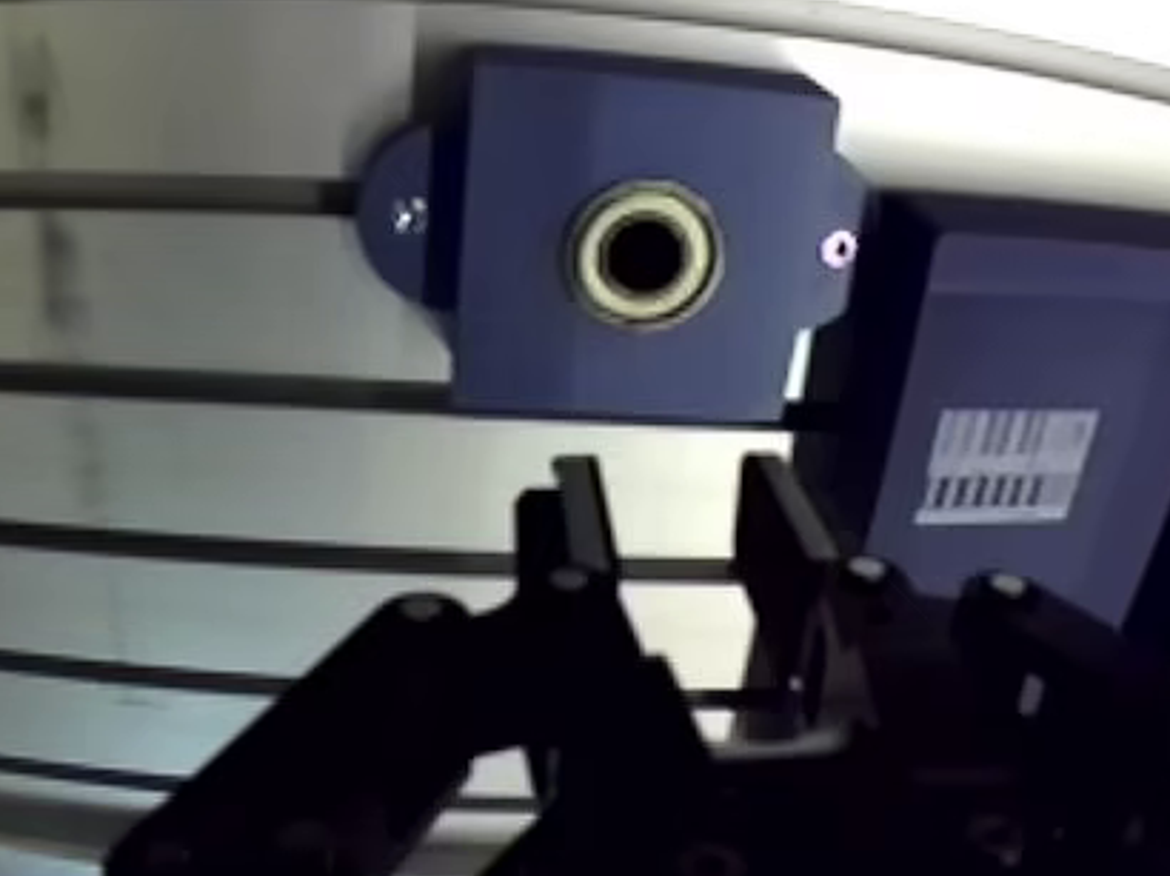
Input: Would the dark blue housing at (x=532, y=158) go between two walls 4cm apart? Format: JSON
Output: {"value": false}
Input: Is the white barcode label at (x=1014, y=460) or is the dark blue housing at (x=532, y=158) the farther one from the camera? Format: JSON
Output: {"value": "white barcode label"}
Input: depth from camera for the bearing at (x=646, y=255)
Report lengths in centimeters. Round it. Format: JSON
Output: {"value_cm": 22}
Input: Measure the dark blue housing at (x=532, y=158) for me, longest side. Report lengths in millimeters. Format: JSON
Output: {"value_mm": 112}
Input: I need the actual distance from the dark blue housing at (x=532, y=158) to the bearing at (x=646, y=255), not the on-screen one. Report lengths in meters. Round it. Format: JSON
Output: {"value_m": 0.03}
